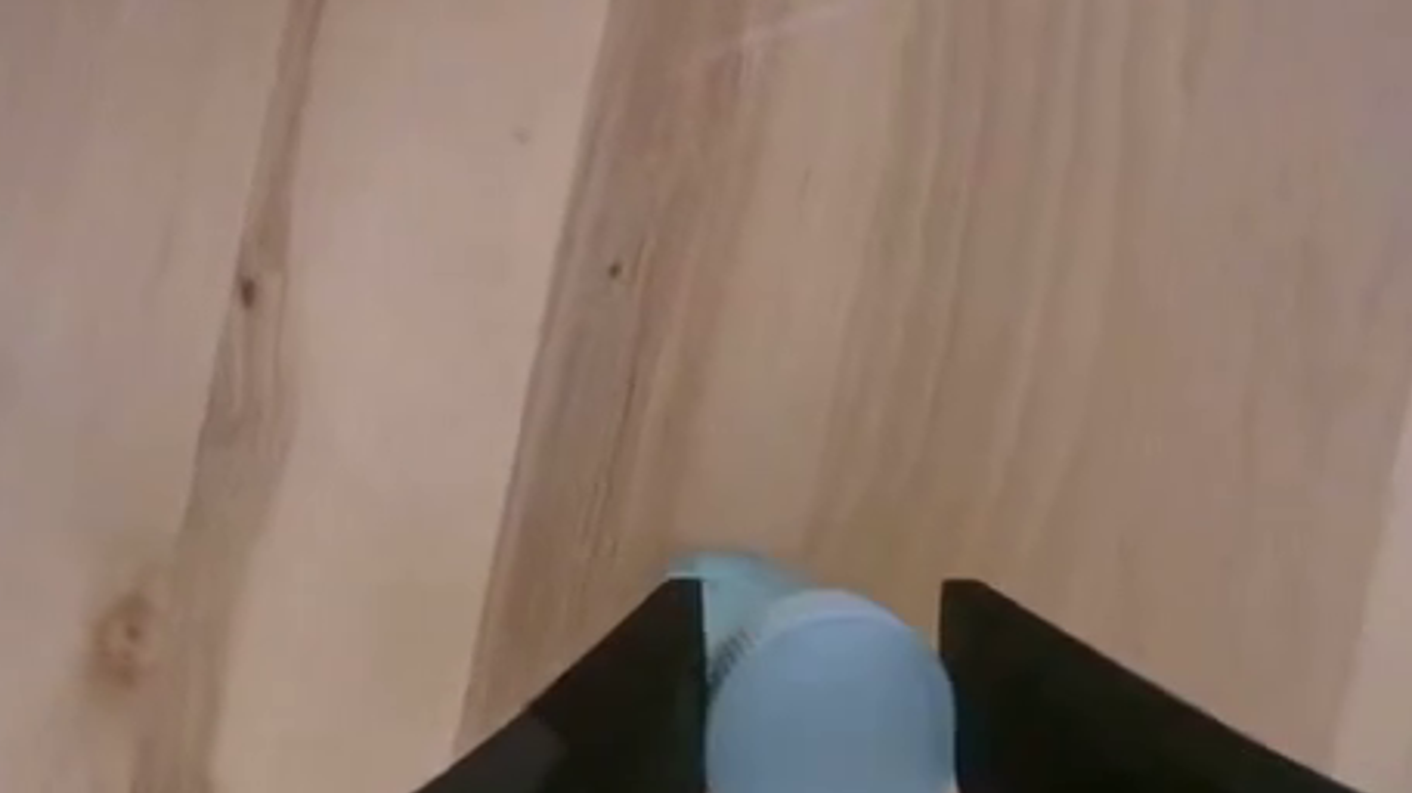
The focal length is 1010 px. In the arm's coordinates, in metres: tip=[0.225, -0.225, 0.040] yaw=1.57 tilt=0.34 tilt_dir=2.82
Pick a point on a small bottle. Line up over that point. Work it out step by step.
Small bottle: pixel (831, 692)
Where the gripper would land: (818, 629)
Gap right in the image ≈ -0.001 m
Gap up in the image ≈ -0.004 m
Image right, in the arm's axes = (cos(yaw), sin(yaw)) = (cos(1.57), sin(1.57)) = (0.001, 1.000)
Image up, in the arm's axes = (-sin(yaw), cos(yaw)) = (-1.000, 0.001)
Move = gap right × image right + gap up × image up = -0.001 × (0.001, 1.000) + (-0.004) × (-1.000, 0.001) = (0.004, -0.001) m
Target = tip + move = (0.225, -0.225) + (0.004, -0.001) = (0.229, -0.226) m
Distance to move = √(0.004² + (-0.001)²) = 0.004 m
Lined up before the move (within 0.02 m)? 0.004 < 0.02, so yes
